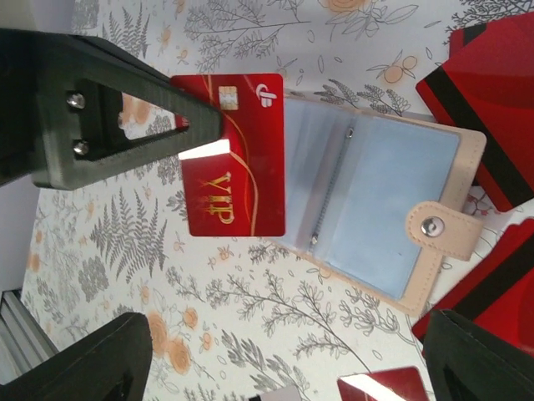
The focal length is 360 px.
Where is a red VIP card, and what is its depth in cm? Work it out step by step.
Position in the image: (232, 167)
Endpoints: (226, 74), (229, 235)
Apparent size = sqrt((229 - 226)^2 + (235 - 74)^2) = 161 px
True size ≈ 8.3 cm
Distance from the camera = focal length * true size / apparent size = 360 * 8.3 / 161 = 18.6 cm
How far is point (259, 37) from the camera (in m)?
0.288
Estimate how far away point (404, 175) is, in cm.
20.0
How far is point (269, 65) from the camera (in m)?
0.279
